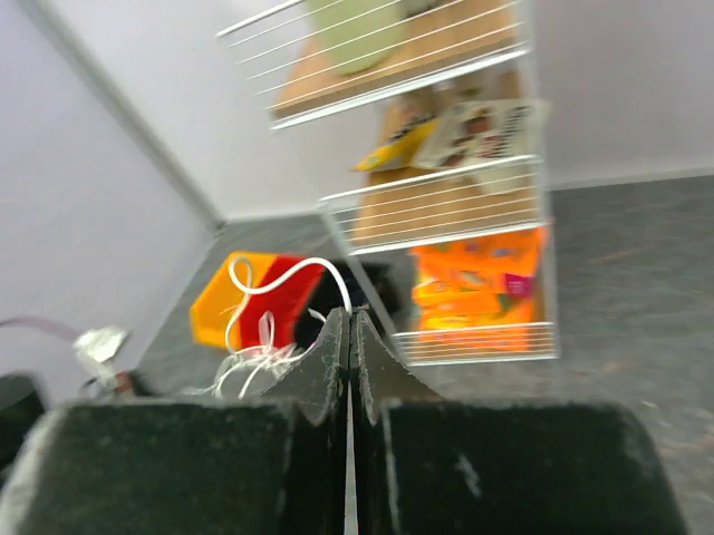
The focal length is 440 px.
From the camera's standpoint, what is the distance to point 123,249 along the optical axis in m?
0.935

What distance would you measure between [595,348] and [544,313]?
0.071m

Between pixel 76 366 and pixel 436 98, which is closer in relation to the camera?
pixel 436 98

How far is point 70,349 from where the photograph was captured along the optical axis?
2.744 feet

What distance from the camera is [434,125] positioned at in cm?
47.8

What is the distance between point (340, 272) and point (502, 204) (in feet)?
1.173

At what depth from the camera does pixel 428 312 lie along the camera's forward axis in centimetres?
59.0

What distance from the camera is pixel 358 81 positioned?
323 mm

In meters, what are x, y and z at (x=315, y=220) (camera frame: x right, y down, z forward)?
(-0.088, -0.106, 0.963)

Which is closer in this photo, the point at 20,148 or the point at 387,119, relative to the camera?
the point at 387,119

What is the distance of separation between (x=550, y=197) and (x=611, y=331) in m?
0.274

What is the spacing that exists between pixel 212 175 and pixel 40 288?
427 mm

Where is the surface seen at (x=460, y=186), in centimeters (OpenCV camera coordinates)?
(10.7, -8.3, 44.4)

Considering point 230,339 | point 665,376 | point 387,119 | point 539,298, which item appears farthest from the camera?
point 230,339

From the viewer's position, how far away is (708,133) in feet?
2.062

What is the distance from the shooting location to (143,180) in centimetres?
98.2

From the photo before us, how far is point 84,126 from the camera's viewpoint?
34.16 inches
